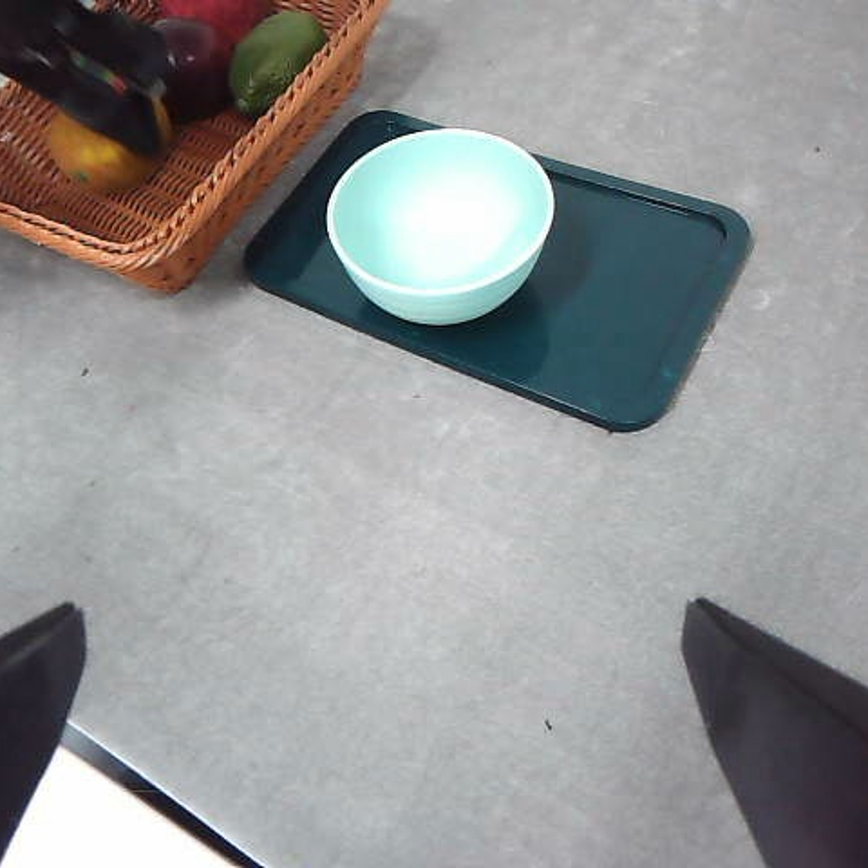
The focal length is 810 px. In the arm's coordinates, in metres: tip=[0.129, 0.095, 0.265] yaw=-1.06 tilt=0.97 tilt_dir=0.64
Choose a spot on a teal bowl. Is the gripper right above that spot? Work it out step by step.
Teal bowl: pixel (438, 217)
Spot straight below the gripper: (493, 850)
Gap right in the image ≈ -0.007 m
Gap up in the image ≈ 0.331 m
Image right, in the arm's axes = (cos(yaw), sin(yaw)) = (cos(-1.06), sin(-1.06)) = (0.489, -0.872)
Image up, in the arm's axes = (-sin(yaw), cos(yaw)) = (0.872, 0.489)
Move = gap right × image right + gap up × image up = -0.007 × (0.489, -0.872) + 0.331 × (0.872, 0.489) = (0.285, 0.168) m
Target = tip + move = (0.129, 0.095) + (0.285, 0.168) = (0.414, 0.263) m
Length of the move = √(0.285² + 0.168²) = 0.331 m
Lined up (within 0.02 m)? 0.331 ≥ 0.02, so no
